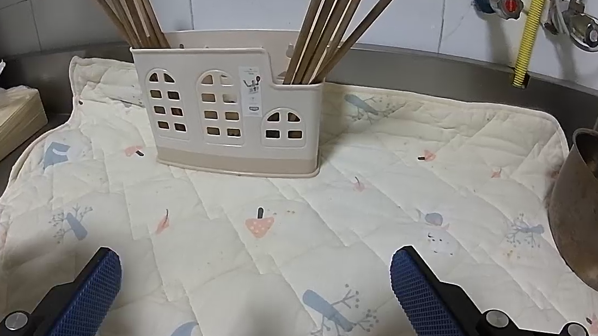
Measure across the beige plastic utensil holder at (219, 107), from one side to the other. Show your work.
Real size ≈ 15.7 cm
Edge pixels: (226, 173), (228, 30)
Size in pixels = √((228 − 226)² + (173 − 30)²) = 143 px
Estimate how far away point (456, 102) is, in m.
0.367
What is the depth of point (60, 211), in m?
0.324
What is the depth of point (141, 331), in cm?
21.5
